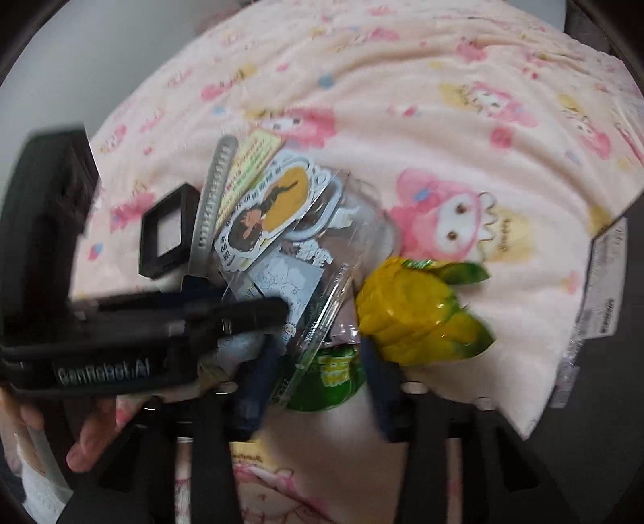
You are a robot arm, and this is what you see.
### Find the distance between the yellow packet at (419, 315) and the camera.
About 0.111 m from the camera.

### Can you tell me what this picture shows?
A black gripper is positioned over a pile of small items, including clear plastic packaging, a sticker and something yellow and green, on a pale pink cloth printed with cartoon characters.

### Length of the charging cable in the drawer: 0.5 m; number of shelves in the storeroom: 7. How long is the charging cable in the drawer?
The charging cable in the drawer is 0.5 m long.

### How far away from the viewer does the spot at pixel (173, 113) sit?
Maybe 0.260 m.

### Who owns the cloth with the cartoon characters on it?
The photo can't tell me who owns it.

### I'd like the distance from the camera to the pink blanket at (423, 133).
Its depth is about 0.157 m.

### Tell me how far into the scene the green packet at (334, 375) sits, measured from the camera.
0.127 m or so.

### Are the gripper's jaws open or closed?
The gripper's jaws are open.

